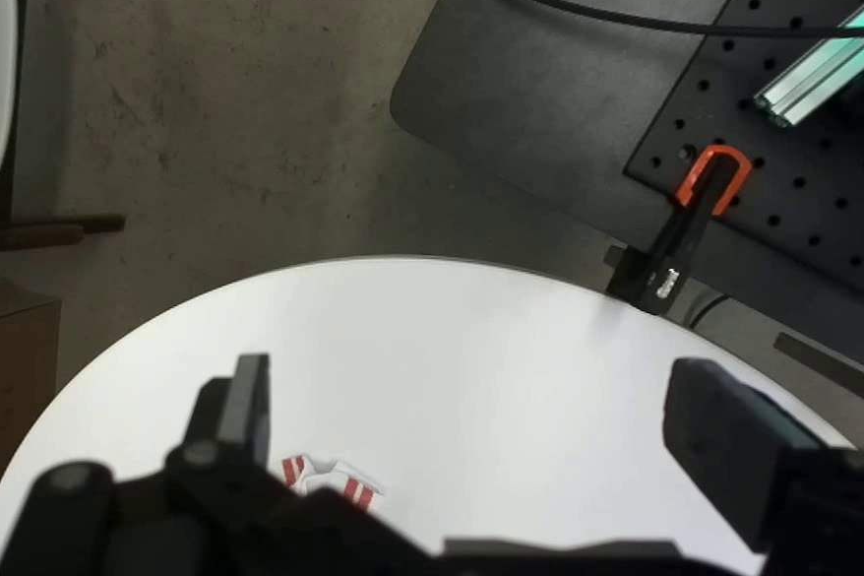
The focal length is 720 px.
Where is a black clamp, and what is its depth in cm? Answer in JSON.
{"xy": [653, 276], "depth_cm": 46.6}
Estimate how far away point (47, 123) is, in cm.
171.3
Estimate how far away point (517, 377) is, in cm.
55.8
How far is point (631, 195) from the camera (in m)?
0.511
